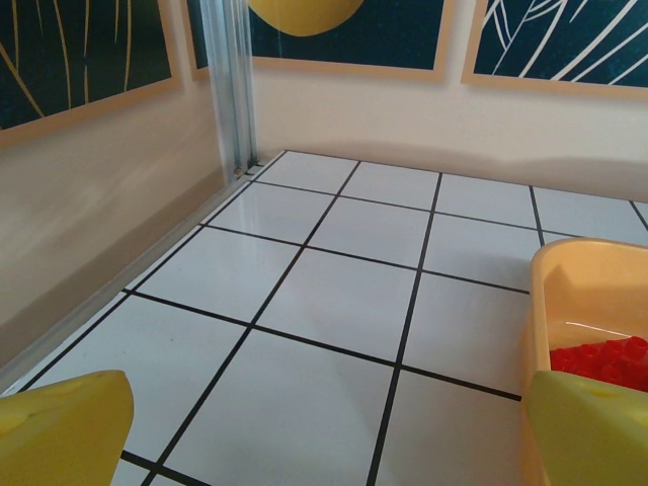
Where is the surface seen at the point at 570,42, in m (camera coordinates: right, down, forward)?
(0.238, -0.195, 0.379)

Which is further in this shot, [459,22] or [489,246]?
[459,22]

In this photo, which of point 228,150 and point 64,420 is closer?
point 64,420

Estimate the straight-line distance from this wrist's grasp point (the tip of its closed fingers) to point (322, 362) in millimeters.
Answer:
156

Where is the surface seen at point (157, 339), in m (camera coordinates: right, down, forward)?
(-0.107, 0.061, 0.258)

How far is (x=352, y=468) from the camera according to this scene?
0.633ft

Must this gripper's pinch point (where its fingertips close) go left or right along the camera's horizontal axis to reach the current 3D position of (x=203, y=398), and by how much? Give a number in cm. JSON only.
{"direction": "left", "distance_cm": 6.8}

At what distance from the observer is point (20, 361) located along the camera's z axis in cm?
24.7

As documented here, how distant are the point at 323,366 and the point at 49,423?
187 mm

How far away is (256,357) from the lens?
0.248m

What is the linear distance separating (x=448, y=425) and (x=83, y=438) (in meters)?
0.186

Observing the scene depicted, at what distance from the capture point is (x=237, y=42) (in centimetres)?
46.5

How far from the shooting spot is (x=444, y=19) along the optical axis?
1.321 feet

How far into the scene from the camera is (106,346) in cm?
25.2

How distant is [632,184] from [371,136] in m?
0.289

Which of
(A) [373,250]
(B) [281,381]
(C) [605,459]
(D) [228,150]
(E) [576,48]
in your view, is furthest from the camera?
(D) [228,150]

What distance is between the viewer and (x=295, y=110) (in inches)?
19.83

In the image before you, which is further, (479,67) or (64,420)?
(479,67)

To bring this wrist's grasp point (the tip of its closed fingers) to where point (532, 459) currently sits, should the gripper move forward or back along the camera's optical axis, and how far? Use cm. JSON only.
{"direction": "forward", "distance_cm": 8.2}

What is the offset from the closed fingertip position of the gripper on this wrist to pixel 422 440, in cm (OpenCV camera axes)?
(5.0, 6.7, 11.1)

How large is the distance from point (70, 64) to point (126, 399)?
1.026ft

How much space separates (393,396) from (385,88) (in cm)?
35.2

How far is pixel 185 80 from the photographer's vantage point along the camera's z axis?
43.4 centimetres

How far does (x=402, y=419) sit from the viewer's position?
0.703ft

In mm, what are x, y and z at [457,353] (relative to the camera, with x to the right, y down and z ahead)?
(85, 69, 252)

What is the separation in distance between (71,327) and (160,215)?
17.9 centimetres

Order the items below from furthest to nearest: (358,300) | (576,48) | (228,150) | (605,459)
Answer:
1. (228,150)
2. (576,48)
3. (358,300)
4. (605,459)
